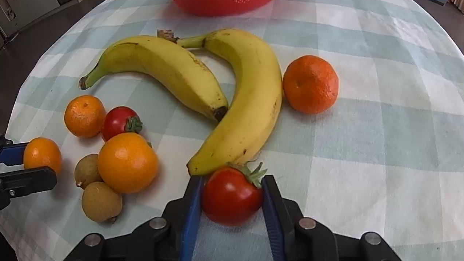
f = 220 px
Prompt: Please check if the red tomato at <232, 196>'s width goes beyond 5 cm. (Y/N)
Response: N.

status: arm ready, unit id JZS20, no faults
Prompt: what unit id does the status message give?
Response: the unit id is JZS20.

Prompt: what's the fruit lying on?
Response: a table with a checked cloth

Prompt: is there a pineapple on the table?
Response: no, there's no pineapple on the table.

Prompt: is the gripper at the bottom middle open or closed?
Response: closed around something

